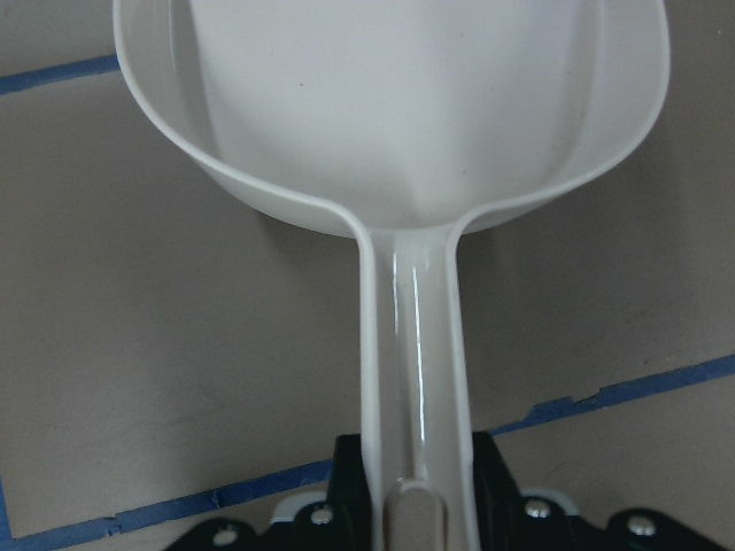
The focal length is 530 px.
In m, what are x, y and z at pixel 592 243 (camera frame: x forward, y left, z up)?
(0.292, -0.121, 0.018)

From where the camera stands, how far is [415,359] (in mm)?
159

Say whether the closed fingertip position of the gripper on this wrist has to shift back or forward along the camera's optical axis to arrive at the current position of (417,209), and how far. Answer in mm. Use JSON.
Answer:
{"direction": "forward", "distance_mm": 75}

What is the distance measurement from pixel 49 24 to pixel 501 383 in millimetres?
311

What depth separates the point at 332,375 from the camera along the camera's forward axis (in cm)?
27.8

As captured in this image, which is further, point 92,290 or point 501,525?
point 92,290

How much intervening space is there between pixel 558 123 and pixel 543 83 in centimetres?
2.1

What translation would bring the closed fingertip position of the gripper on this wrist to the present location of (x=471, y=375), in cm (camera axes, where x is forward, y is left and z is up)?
(12.1, -4.1, 0.5)

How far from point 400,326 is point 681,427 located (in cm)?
21.0

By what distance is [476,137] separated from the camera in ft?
0.793

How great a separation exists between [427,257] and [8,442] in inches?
9.48

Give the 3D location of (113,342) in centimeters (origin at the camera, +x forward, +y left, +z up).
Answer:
(27.4, 13.2, -3.3)

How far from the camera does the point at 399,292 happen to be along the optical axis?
0.165m

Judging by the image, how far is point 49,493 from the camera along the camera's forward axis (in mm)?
265

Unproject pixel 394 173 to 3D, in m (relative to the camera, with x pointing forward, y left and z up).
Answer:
(0.238, -0.011, 0.046)

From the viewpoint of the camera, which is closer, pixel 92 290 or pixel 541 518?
pixel 541 518

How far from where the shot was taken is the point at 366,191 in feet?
0.773

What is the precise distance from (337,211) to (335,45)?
0.388ft

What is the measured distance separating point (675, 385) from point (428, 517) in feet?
0.684

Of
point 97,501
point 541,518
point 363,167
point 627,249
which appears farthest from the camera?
point 627,249

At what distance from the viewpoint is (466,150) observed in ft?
0.790

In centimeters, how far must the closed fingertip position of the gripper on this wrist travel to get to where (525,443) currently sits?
14.0

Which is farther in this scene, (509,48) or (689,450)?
(689,450)

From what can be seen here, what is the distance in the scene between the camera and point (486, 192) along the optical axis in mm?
236

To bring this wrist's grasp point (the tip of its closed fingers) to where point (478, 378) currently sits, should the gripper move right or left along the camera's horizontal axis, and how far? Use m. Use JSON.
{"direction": "right", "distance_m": 0.044}

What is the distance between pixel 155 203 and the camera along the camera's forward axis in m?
0.282

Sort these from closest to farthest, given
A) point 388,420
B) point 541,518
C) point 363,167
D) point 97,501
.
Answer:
point 541,518 → point 388,420 → point 363,167 → point 97,501
